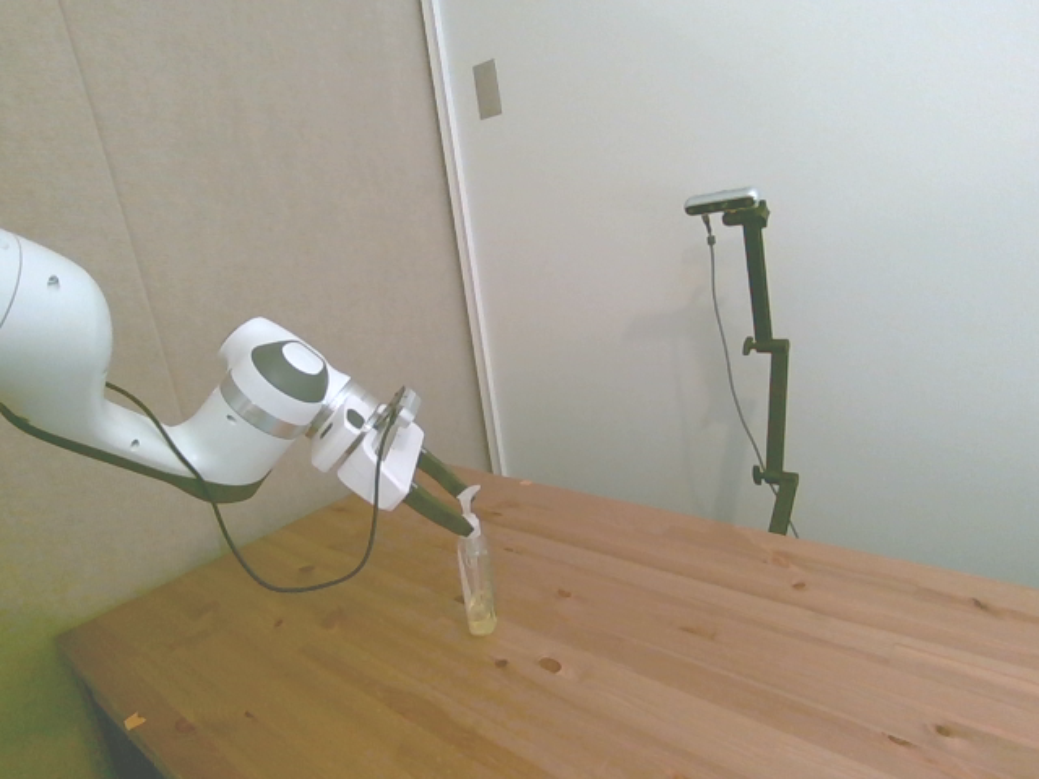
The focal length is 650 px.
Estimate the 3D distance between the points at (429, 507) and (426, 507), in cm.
0.4
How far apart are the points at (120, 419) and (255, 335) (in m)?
0.17
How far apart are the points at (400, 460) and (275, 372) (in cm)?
18.5
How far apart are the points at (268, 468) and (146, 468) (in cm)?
11.5
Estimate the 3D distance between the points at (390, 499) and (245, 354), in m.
0.21
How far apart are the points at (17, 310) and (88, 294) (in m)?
0.05
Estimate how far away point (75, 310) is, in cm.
46.8
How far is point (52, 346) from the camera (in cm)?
46.0
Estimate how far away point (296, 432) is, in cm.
67.3
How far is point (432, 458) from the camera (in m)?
0.84
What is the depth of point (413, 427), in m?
0.86
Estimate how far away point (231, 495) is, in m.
0.67
